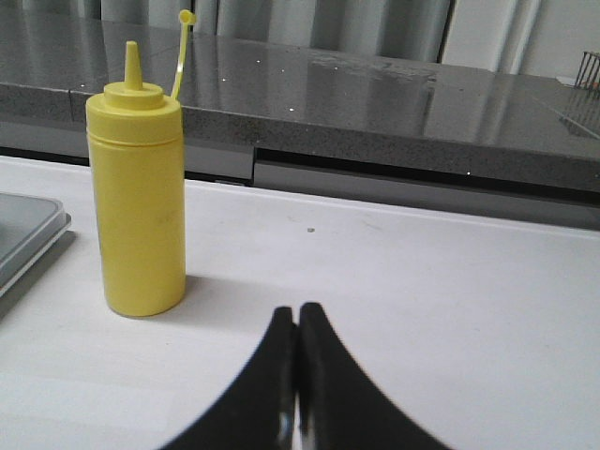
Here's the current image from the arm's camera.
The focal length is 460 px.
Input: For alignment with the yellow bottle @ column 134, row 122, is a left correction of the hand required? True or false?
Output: true
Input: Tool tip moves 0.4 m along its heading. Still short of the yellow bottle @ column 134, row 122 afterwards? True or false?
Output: false
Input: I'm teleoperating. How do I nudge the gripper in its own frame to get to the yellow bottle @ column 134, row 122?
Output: 0.106 m to the left, 0.023 m up, 0.194 m forward
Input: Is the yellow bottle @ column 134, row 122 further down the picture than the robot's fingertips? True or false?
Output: false
